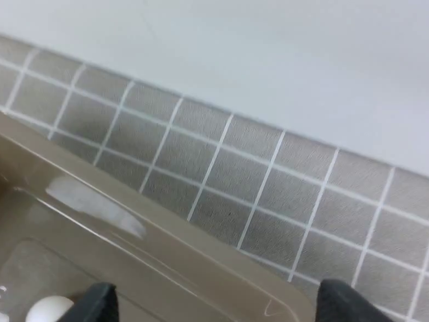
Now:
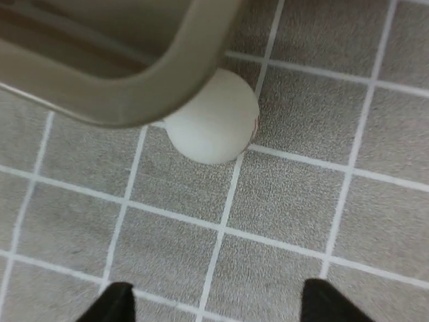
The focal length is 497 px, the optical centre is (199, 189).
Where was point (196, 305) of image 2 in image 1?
out of view
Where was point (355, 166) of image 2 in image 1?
out of view
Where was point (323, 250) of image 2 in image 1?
out of view
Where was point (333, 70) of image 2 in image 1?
out of view
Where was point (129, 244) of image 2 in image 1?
out of view
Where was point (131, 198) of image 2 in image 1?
out of view
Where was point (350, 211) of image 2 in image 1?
out of view
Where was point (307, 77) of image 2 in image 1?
out of view
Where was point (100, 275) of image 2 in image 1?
out of view
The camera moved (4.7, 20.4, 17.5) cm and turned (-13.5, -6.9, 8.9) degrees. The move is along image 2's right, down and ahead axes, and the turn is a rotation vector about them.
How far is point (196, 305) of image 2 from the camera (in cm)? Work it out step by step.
Match in image 1: out of view, so can't triangulate
Depth ≈ 22.8 cm
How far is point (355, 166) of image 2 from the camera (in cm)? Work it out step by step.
Match in image 1: out of view, so can't triangulate
Depth ≈ 21.9 cm
